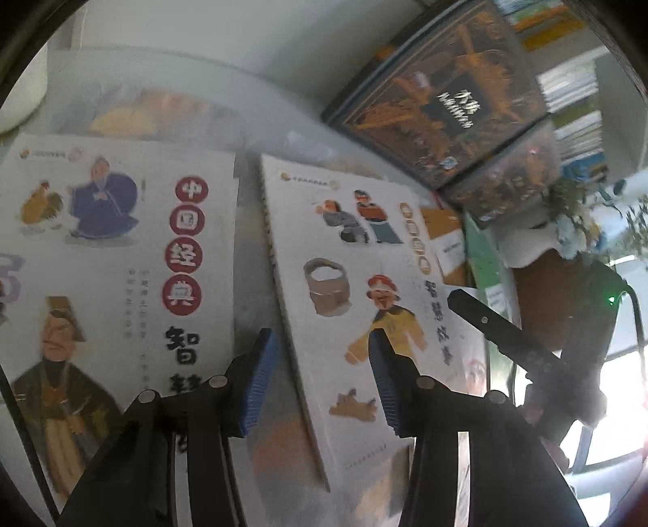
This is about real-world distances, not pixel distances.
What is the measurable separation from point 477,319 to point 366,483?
15.1 cm

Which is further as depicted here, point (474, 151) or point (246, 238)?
point (474, 151)

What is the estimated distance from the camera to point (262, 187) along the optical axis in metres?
0.152

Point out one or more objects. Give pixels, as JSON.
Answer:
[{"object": "potted plant", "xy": [575, 227]}]

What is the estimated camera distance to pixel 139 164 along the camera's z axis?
0.106m

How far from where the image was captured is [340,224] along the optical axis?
17.7cm

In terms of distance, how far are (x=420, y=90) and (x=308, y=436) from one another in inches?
11.52

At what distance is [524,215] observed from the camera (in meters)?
0.441

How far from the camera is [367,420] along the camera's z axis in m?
0.137

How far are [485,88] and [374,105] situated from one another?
128mm

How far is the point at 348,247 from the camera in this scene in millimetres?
174

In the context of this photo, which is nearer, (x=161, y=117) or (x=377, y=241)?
(x=161, y=117)

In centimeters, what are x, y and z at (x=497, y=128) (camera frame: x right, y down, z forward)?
(21.4, -17.2, 21.1)

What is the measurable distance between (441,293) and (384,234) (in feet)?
0.279

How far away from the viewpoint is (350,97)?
199mm

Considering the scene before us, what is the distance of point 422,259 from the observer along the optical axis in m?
0.220

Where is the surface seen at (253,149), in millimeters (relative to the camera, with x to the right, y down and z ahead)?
(-48, -86, 159)

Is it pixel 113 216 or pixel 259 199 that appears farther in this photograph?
pixel 259 199
